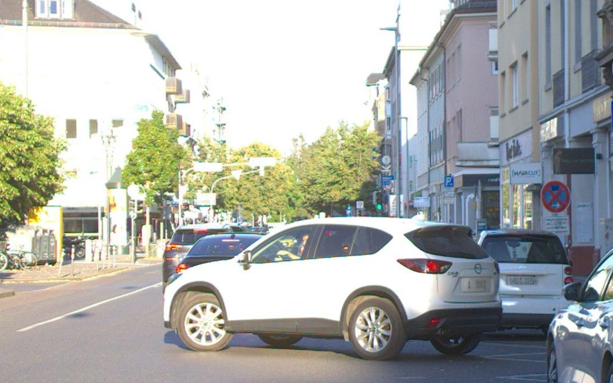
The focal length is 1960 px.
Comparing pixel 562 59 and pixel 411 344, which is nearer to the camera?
pixel 411 344

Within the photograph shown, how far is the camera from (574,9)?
52709 millimetres

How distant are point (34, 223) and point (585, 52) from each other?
32.8 m

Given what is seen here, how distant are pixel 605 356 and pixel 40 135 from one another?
6469 cm

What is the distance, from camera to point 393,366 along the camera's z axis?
2144cm

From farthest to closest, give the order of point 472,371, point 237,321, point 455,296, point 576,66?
point 576,66, point 237,321, point 455,296, point 472,371

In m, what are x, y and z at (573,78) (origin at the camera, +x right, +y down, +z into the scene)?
(7.04, -2.97, 51.70)

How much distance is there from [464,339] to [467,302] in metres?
1.65

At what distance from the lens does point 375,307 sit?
23.0 metres

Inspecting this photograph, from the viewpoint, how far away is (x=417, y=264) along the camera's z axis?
22.5m

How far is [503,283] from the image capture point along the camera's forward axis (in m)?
22.8

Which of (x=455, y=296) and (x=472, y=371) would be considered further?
(x=455, y=296)

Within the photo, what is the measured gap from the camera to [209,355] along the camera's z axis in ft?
75.9

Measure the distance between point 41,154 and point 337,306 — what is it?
2115 inches

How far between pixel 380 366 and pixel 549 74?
127 ft

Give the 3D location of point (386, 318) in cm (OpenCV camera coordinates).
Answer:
(93, 147, 2276)

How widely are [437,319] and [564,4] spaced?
3467cm

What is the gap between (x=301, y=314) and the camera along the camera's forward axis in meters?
23.5

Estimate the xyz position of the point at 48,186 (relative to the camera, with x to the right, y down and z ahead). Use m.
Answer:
(-10.03, -0.19, 76.40)

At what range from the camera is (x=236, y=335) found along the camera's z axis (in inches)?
959

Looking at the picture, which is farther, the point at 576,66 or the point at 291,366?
the point at 576,66

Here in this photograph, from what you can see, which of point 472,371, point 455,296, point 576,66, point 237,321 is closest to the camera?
point 472,371

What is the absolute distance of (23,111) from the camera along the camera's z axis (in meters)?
75.0
